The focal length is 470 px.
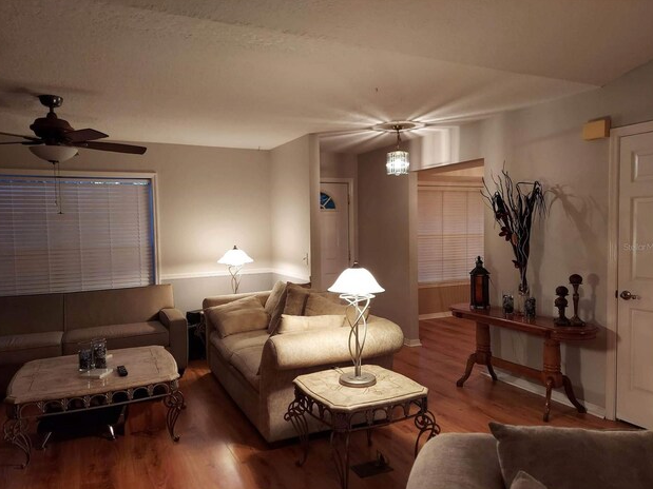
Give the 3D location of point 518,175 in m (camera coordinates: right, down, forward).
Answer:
(1.75, -0.63, 4.28)

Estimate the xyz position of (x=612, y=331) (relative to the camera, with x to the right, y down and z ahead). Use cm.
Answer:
(215, 66, 353)

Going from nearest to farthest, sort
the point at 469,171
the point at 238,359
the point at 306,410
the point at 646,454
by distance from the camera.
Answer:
the point at 646,454
the point at 306,410
the point at 238,359
the point at 469,171

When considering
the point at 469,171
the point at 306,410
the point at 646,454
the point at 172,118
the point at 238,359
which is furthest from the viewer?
the point at 469,171

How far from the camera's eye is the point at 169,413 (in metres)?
3.35

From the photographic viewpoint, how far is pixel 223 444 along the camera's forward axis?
3239 mm

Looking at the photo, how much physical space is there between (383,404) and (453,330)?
450cm

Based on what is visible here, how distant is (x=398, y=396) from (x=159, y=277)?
4.07 metres

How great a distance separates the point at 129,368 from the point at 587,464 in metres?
3.02

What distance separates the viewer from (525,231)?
13.3 ft

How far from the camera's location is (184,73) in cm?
309

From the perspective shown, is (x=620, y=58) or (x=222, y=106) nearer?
(x=620, y=58)

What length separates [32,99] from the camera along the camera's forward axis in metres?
3.60

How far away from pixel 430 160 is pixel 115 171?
3.64 m

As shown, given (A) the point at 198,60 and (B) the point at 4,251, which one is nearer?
(A) the point at 198,60

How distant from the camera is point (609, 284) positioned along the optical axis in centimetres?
354

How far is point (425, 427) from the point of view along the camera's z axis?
2.57 m

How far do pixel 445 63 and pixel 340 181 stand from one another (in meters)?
3.63

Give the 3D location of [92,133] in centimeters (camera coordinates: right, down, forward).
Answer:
(-161, -76, 321)

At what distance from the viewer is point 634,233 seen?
3.38 metres

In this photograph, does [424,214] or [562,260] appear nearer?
[562,260]

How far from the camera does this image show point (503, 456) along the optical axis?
1.39 metres

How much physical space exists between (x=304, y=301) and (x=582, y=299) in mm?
2250
